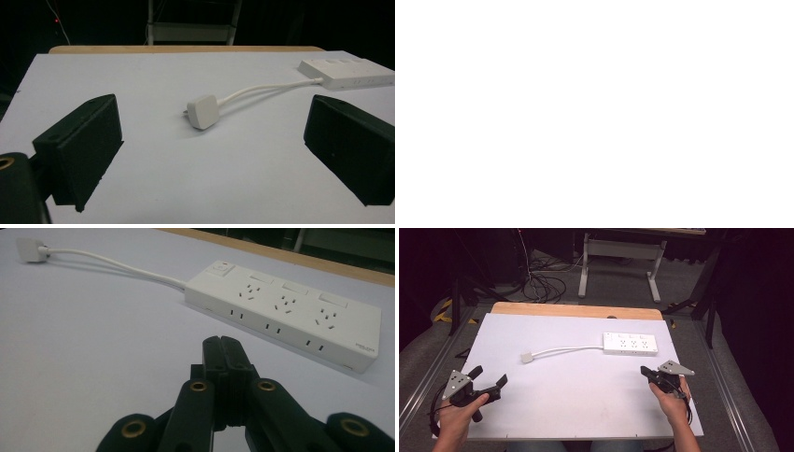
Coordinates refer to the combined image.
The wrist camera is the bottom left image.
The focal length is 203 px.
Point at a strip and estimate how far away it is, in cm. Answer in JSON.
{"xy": [284, 307], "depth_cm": 22.2}
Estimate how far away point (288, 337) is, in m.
0.211
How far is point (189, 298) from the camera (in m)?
0.261
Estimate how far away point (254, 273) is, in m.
0.273
